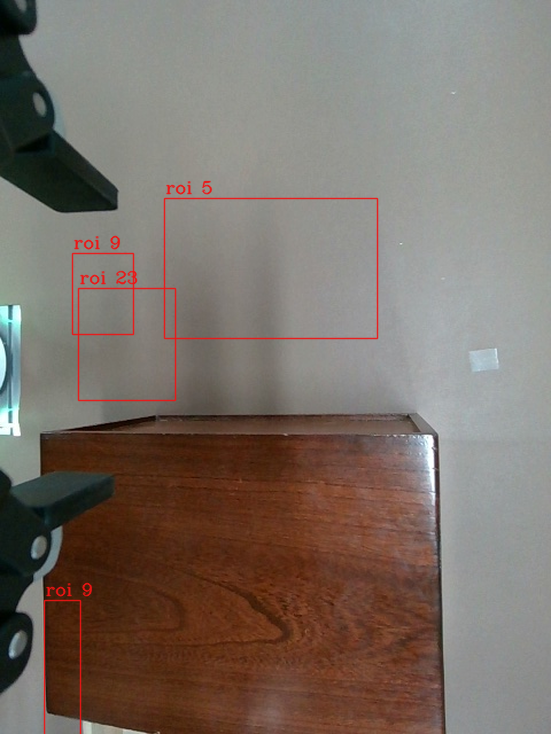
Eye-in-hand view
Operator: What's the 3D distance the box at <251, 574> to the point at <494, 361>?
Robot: 347 mm
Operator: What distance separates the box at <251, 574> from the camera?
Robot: 344 mm
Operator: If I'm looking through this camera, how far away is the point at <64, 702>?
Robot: 385 mm
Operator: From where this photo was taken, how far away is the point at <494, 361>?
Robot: 494 mm
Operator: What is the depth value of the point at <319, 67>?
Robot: 541 mm
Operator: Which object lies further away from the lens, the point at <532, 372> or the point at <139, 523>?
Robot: the point at <532, 372>
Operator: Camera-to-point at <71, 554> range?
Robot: 382 mm
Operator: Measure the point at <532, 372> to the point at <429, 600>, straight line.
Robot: 294 mm
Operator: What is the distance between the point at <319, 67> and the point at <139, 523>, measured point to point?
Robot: 555 mm
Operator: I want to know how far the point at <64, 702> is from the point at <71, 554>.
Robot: 130 mm
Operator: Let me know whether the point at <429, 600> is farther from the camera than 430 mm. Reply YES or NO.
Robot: NO
